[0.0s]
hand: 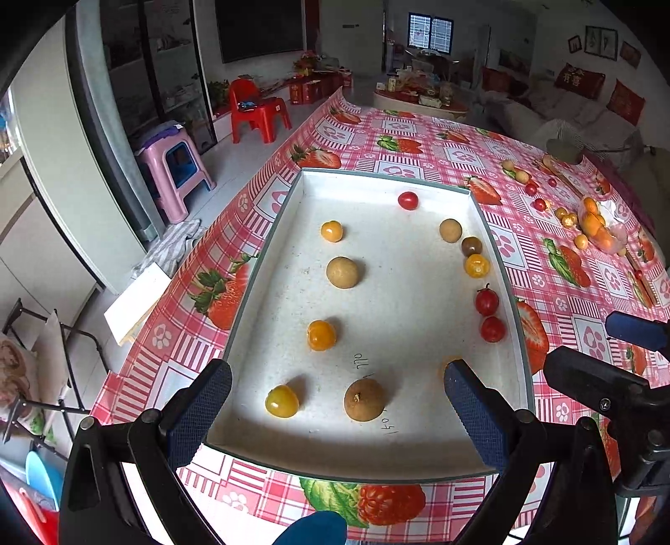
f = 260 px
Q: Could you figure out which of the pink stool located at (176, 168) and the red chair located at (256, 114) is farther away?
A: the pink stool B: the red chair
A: B
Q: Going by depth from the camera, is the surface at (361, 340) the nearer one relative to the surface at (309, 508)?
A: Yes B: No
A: B
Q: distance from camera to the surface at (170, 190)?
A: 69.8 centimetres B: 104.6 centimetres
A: B
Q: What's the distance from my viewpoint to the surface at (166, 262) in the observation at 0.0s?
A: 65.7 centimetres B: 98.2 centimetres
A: B
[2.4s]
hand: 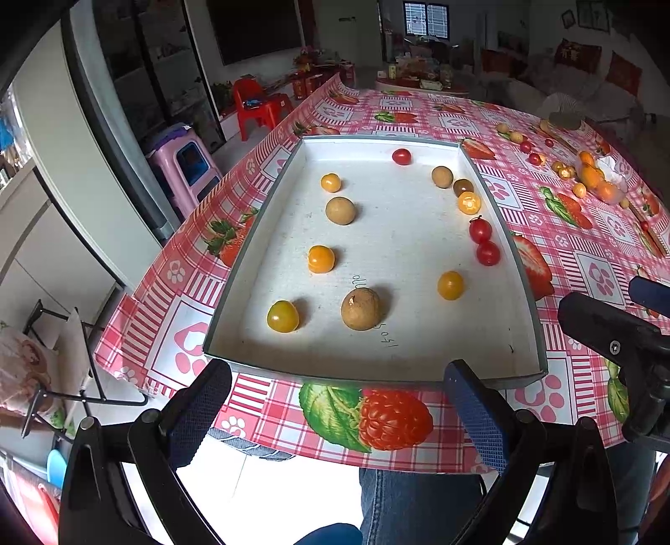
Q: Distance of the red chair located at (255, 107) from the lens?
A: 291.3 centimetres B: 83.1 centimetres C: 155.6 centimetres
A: C
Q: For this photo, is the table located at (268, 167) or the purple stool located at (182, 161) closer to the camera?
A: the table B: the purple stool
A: A
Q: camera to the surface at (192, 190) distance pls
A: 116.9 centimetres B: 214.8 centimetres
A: A
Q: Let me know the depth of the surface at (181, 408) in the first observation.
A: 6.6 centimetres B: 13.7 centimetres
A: A
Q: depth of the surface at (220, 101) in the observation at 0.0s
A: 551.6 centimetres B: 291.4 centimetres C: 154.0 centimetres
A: C
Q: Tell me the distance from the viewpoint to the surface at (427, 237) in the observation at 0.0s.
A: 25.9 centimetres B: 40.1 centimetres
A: A
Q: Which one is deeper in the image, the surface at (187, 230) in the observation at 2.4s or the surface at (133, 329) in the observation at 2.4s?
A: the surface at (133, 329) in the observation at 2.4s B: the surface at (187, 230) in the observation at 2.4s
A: B
